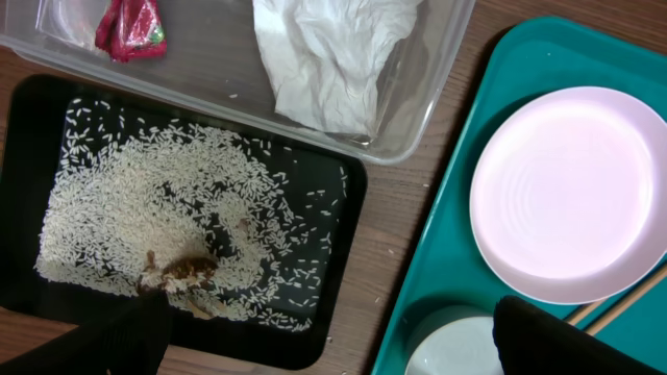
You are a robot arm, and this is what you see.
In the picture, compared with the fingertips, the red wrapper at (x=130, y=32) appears higher.
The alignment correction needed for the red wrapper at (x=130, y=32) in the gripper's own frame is 0.16 m left and 0.07 m up.
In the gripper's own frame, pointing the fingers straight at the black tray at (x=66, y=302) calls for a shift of 0.24 m left and 0.15 m down.
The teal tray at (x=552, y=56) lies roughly 0.31 m from the fingertips.
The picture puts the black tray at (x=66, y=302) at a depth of 0.30 m.
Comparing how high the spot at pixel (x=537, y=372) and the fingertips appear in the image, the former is lower.
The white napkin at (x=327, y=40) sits 0.22 m from the gripper's fingertips.
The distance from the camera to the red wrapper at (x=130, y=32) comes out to 0.26 m.
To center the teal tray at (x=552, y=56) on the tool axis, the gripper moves 0.19 m right and 0.05 m up.
